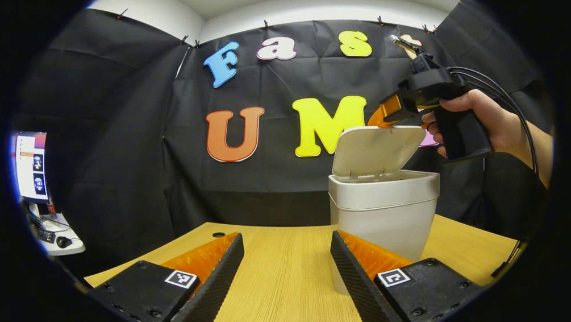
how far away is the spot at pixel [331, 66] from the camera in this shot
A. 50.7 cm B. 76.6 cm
B
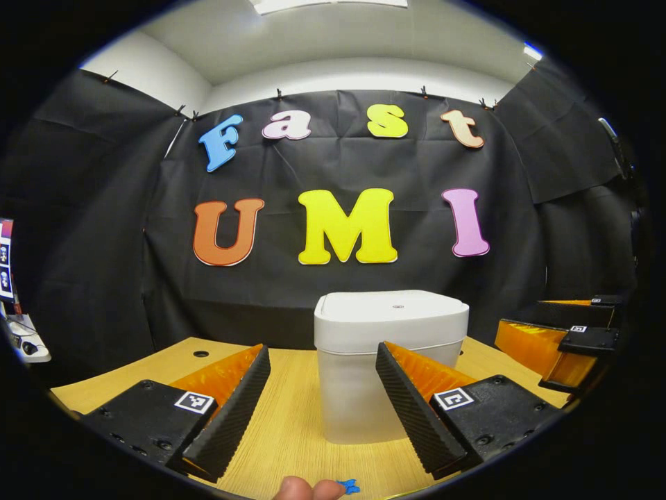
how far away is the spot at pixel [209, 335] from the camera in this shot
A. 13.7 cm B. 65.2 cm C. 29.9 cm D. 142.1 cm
B
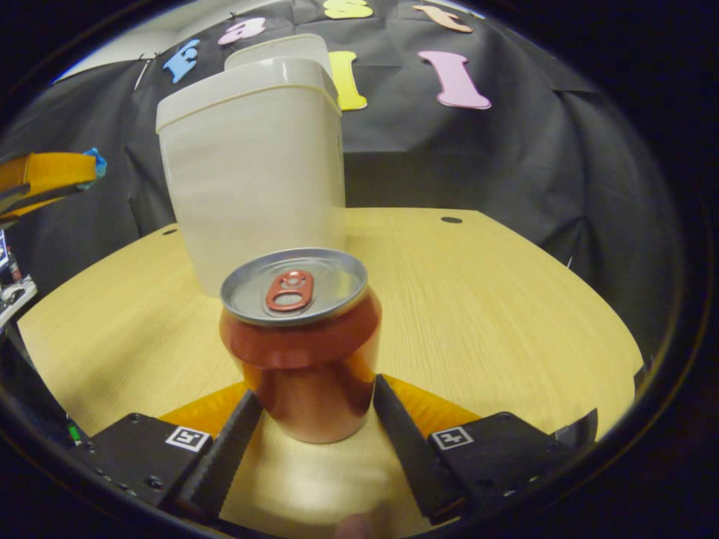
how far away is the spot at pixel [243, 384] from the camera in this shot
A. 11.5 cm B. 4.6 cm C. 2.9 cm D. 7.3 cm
A
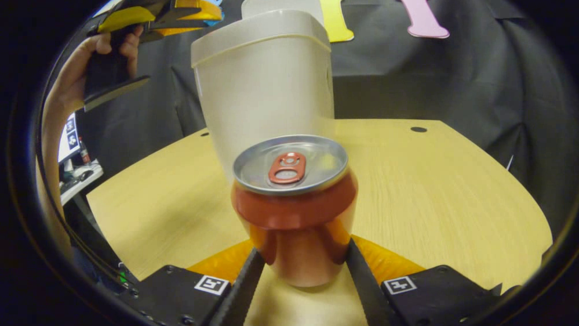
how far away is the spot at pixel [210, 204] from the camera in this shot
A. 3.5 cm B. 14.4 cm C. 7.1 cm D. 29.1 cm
D
